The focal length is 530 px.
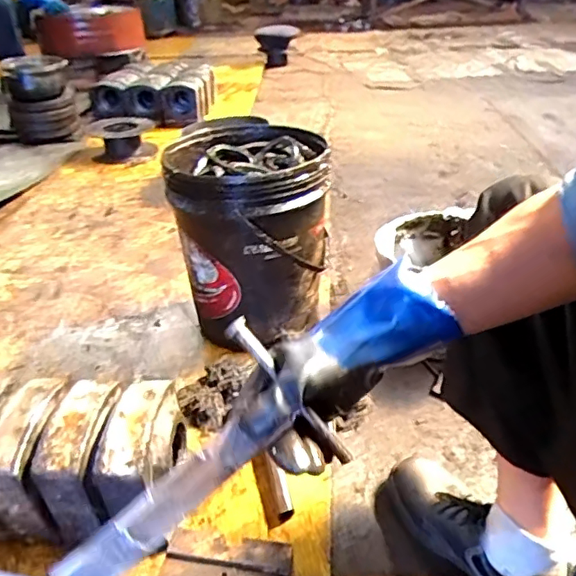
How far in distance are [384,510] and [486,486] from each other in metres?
0.163

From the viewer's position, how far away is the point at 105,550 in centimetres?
42.5

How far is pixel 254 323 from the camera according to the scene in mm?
1049

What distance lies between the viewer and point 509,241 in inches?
17.34

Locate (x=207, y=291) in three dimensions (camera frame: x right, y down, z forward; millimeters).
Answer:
(-157, 6, 1047)

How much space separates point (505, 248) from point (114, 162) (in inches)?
87.47

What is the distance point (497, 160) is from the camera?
2.054 m

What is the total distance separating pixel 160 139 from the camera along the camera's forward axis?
274.2 cm

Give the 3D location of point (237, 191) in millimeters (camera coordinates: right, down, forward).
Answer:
(-84, -160, 887)

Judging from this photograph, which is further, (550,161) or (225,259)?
(550,161)

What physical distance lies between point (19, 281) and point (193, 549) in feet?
3.354

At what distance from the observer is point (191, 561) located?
0.635m

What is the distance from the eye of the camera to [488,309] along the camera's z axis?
17.88 inches

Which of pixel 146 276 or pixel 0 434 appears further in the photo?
pixel 146 276

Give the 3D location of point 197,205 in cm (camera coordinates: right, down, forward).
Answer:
(-15.8, -14.3, 92.8)

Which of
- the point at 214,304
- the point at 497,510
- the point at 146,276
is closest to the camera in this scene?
the point at 497,510

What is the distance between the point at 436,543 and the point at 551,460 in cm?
25.2

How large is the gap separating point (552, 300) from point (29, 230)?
1682mm

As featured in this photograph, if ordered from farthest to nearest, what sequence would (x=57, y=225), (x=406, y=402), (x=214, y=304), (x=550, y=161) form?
(x=550, y=161) → (x=57, y=225) → (x=214, y=304) → (x=406, y=402)

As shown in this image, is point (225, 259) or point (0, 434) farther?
point (225, 259)

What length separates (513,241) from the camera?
1.441ft

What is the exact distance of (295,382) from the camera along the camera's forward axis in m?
0.437

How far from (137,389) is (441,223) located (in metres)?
0.764
